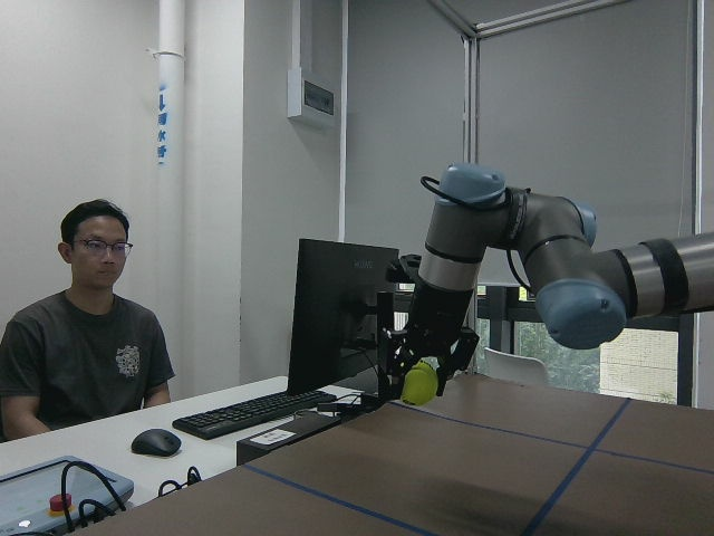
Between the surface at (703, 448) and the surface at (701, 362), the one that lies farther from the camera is the surface at (701, 362).
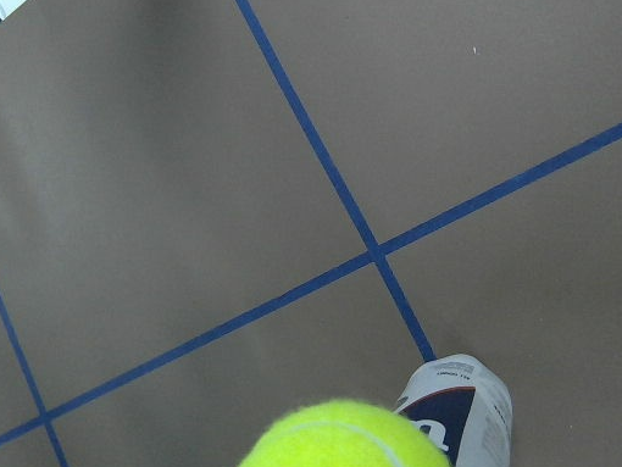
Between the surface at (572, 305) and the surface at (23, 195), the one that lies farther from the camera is the surface at (23, 195).
